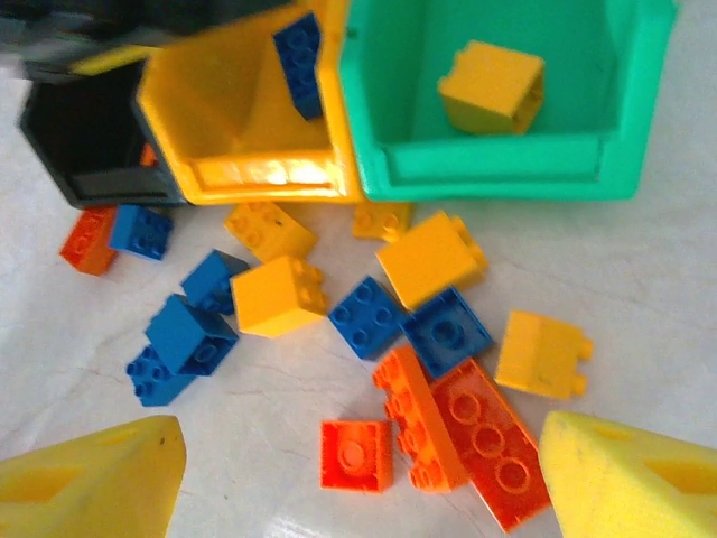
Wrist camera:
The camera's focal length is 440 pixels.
Input: If the green bin at (493, 179) were dragged vertically to the bottom of the photo, would the bottom-left quarter contain it?
Output: no
Input: If this photo were printed on thin paper and viewed from the front, which side would the green bin at (493, 179) be on, left or right?
Output: right
Input: Suppose I mirror this picture across its horizontal axis. Would the yellow brick at (491, 85) then appear on the right or left?
Output: right
